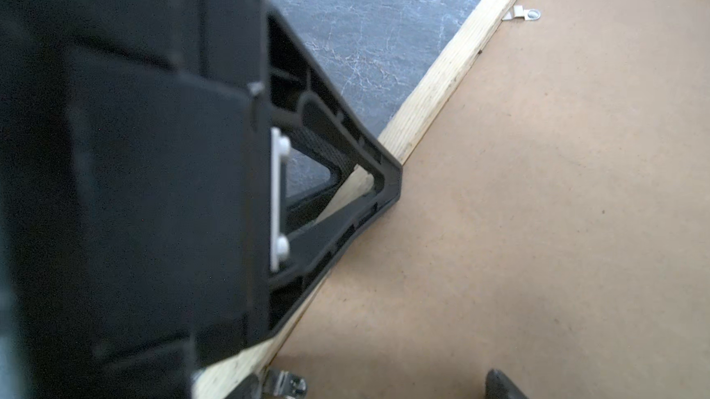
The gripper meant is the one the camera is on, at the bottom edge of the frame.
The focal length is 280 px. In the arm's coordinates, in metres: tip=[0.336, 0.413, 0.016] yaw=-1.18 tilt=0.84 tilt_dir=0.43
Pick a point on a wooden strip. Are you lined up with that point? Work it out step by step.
Wooden strip: at (406, 128)
Going straight down, the gripper lands at: (371, 387)
Offset right in the image ≈ 0.019 m
Offset up in the image ≈ 0.104 m
Image right, in the arm's axes = (cos(yaw), sin(yaw)) = (cos(-1.18), sin(-1.18)) = (0.381, -0.925)
Image up, in the arm's axes = (-sin(yaw), cos(yaw)) = (0.925, 0.381)
Move = offset right × image right + offset up × image up = 0.019 × (0.381, -0.925) + 0.104 × (0.925, 0.381) = (0.103, 0.022) m
Goal = tip + move = (0.336, 0.413) + (0.103, 0.022) = (0.439, 0.435) m
Length of the move = √(0.103² + 0.022²) = 0.105 m
Lined up (within 0.02 m)? 0.105 ≥ 0.02, so no
